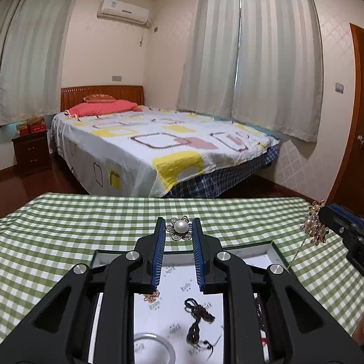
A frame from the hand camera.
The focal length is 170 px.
Tell me whether the dark corded pendant near (198, 316) is closer to the camera than the red pillow near (103, 108).
yes

how far is the red pillow near (103, 108) from the pearl flower brooch near (180, 227) in real life
about 80.7 inches

am i right that the green-rimmed tray near (278, 252) is further from camera than the point at (270, 86)
no

